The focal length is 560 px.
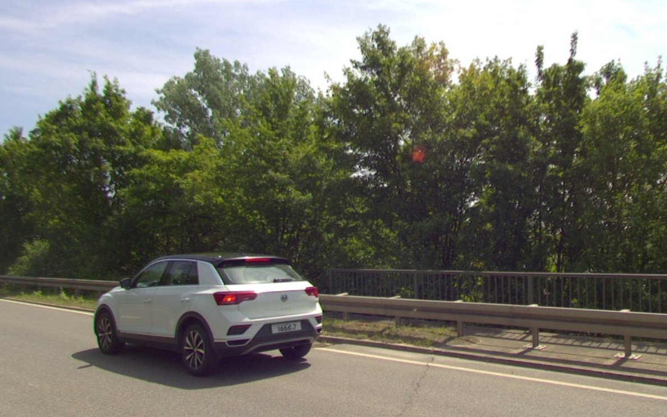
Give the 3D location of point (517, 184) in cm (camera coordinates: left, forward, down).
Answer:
(-390, 1154, -50)

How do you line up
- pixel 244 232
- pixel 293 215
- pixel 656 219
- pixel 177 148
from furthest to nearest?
pixel 177 148 → pixel 244 232 → pixel 293 215 → pixel 656 219

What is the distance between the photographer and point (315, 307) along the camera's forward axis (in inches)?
228

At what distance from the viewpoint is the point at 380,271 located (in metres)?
15.2

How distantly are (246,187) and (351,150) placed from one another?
382cm

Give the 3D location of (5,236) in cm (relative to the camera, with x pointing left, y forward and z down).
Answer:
(1996, 3624, 179)

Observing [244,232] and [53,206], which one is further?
[53,206]

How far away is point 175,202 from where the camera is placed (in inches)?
934

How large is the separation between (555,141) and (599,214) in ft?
8.53

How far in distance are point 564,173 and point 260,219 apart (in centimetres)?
1002

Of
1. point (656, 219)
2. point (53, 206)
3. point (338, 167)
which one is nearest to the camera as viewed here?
point (656, 219)

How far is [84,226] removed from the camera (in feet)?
89.6

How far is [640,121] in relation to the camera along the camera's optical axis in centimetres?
964

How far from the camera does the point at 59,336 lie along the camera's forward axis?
451 inches

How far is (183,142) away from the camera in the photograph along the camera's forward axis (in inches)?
1105

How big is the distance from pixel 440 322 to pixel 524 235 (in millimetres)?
4352

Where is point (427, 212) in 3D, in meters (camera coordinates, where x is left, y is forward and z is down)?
(-2.62, 15.27, 0.11)

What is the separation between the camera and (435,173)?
516 inches

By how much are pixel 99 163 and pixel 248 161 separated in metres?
10.4

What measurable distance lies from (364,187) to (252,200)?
747 centimetres

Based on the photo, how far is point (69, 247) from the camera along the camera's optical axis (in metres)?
29.9

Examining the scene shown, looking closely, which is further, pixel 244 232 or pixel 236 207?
pixel 236 207

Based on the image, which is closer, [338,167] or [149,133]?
[338,167]
